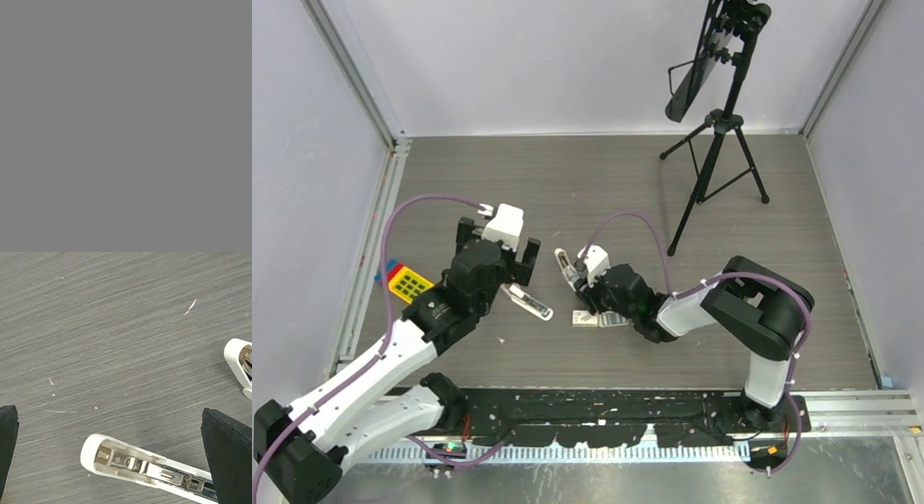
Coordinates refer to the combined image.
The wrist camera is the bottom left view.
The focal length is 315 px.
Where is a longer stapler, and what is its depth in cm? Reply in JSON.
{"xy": [148, 466], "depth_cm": 27.7}
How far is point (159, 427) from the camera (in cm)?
33.2
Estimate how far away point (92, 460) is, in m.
0.224
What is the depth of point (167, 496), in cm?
31.0
